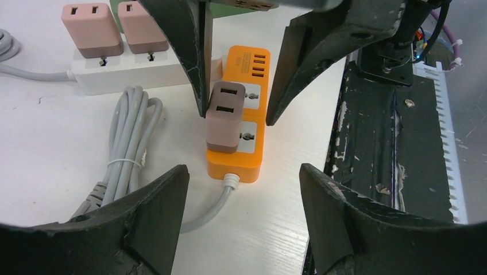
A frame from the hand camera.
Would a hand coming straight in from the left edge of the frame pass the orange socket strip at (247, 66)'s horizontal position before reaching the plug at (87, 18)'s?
no
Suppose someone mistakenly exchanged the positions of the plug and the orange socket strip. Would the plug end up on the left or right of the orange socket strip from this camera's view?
right
